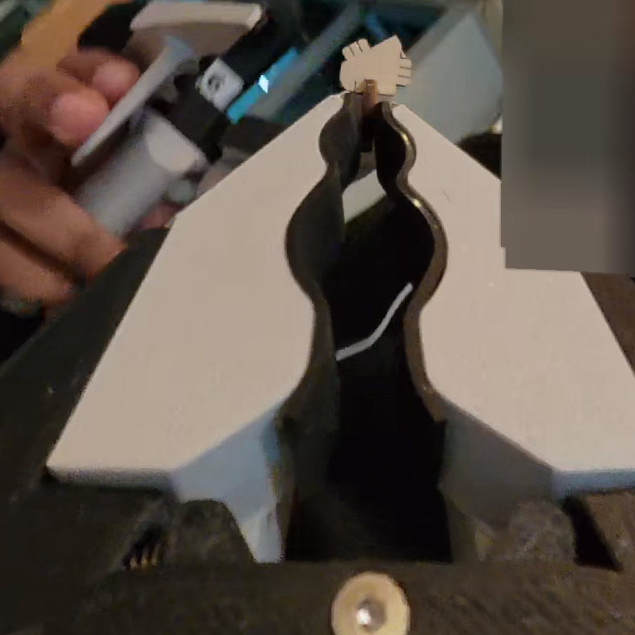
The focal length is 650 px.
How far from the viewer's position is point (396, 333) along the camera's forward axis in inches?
14.55

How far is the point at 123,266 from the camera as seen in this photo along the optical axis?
93 mm

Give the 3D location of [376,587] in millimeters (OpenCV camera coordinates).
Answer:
(5, 21, 59)

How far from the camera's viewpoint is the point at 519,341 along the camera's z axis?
0.259 feet

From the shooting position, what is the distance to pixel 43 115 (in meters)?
0.199

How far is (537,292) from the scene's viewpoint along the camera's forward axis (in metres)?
0.084

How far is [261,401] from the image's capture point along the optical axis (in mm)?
75

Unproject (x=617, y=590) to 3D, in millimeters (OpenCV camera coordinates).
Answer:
(24, 21, 56)

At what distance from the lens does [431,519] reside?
0.294m

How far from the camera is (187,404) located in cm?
7.6

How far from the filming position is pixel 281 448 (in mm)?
75
